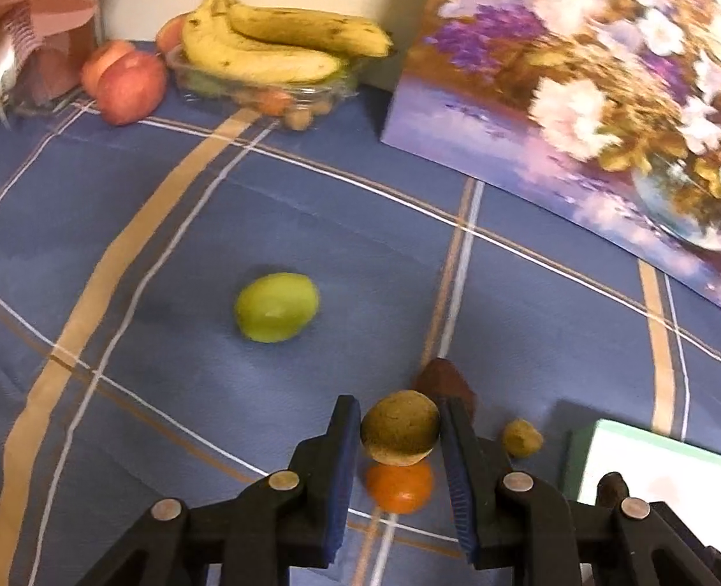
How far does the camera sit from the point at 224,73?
0.964 feet

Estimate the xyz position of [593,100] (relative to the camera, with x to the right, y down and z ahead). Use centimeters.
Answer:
(19.0, -16.4, 25.5)

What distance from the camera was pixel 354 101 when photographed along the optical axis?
1.241ft

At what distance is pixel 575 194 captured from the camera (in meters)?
0.317

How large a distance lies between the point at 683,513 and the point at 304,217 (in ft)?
1.304

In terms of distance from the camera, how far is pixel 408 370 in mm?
239

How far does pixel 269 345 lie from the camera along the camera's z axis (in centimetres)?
23.3

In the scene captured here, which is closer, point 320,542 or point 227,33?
point 320,542

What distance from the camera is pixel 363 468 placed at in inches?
8.13

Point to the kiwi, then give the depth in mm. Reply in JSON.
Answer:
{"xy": [399, 427], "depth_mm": 109}

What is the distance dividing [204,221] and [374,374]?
16.4 centimetres

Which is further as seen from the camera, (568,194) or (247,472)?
(568,194)

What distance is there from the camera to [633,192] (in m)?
0.292

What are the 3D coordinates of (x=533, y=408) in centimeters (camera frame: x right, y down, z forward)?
(11.5, 7.7, 23.5)

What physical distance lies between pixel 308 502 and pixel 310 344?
16.8 cm

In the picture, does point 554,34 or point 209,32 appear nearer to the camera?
point 554,34

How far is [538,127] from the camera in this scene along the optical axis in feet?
0.949

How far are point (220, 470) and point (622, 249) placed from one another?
1.323ft
